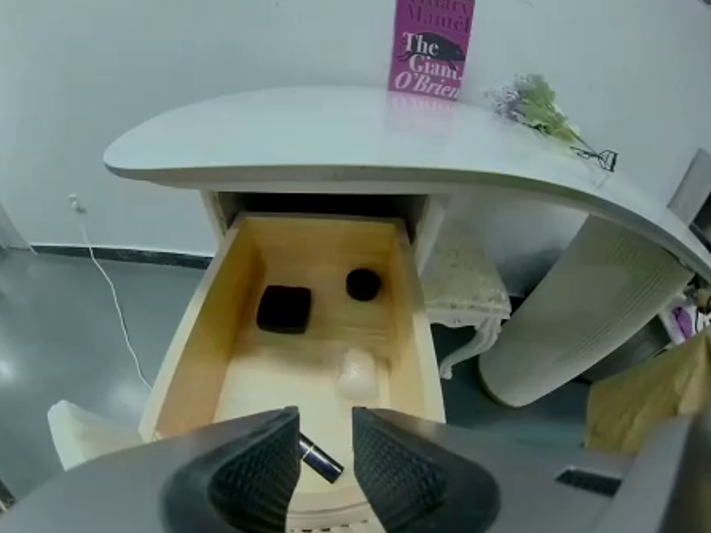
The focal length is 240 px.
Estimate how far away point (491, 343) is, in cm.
52.4
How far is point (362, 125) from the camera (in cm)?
16.3
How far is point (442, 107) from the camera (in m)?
0.31
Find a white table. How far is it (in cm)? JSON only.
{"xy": [340, 142], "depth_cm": 12.6}
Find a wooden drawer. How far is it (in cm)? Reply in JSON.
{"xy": [195, 350], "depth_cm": 20.0}
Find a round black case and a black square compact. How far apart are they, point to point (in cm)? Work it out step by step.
Round black case: at (365, 284), depth ≈ 33.5 cm
Black square compact: at (284, 307), depth ≈ 31.0 cm
Offset in the image plane ≈ 11.5 cm
Depth offset = 33.5 - 31.0 = 2.5 cm
Total distance = √(offset in the image plane² + depth offset²) = √(11.5² + 2.5²) = 11.8 cm
